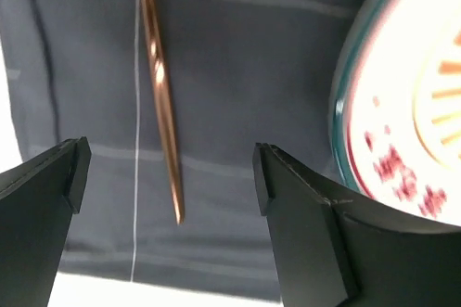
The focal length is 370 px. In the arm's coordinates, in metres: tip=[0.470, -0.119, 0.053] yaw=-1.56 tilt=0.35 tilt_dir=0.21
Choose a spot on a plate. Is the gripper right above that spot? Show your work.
Plate: pixel (404, 115)
Where the gripper would land: (175, 113)
Gap right in the picture: about 0.100 m
Gap up in the picture: about 0.009 m
Picture right, in the arm's axes = (cos(yaw), sin(yaw)) = (cos(-1.56), sin(-1.56)) = (0.011, -1.000)
Picture up, in the arm's axes = (-sin(yaw), cos(yaw)) = (1.000, 0.011)
Move = gap right * picture right + gap up * picture up = 0.100 * (0.011, -1.000) + 0.009 * (1.000, 0.011) = (0.010, -0.100) m
Goal = tip + move = (0.470, -0.119) + (0.010, -0.100) = (0.480, -0.219) m
Distance to move = sqrt(0.010^2 + (-0.100)^2) = 0.100 m
Lined up (within 0.02 m)? 0.100 >= 0.02, so no
